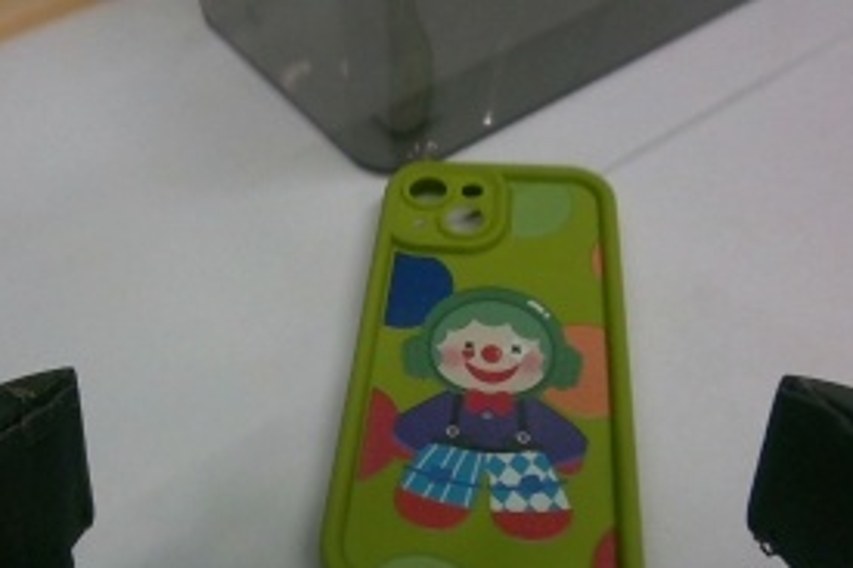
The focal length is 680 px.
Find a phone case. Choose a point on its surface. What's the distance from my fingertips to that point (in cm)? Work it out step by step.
Where the fingertips would meet: pixel (414, 417), depth ~ 11.4 cm
Phone case: pixel (482, 510), depth ~ 16.4 cm
Ahead = object depth - fingertip depth = 16.4 - 11.4 = 5.0 cm
Right of the fingertips ~ 2.1 cm
Down from the fingertips ~ 2.6 cm
Distance = sqrt(ahead**2 + right**2 + down**2) = sqrt(5.0**2 + 2.1**2 + 2.6**2) = 6.0 cm
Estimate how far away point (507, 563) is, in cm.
15.7
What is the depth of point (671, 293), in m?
0.209
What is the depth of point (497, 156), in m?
0.249
